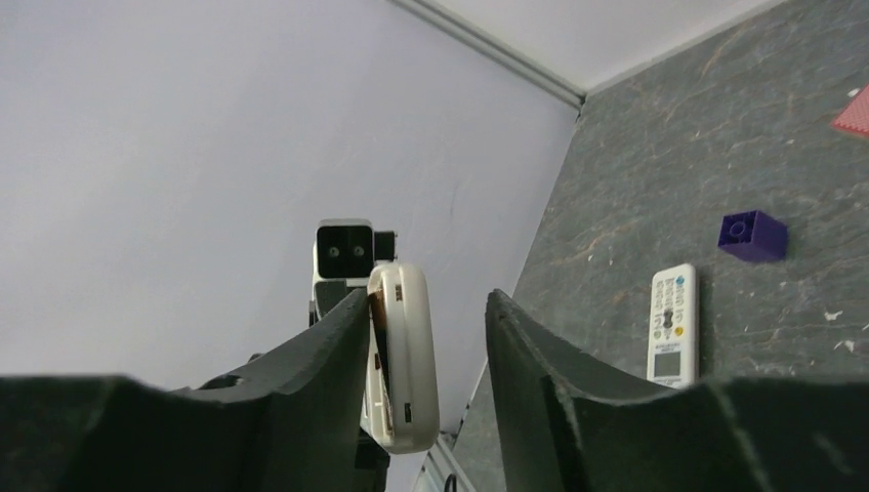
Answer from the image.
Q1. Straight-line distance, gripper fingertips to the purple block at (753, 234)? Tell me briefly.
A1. Around 13.7 in, I'd say.

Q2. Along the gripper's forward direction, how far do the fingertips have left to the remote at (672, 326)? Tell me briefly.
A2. 5.1 in forward.

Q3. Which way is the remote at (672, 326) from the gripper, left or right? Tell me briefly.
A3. Right!

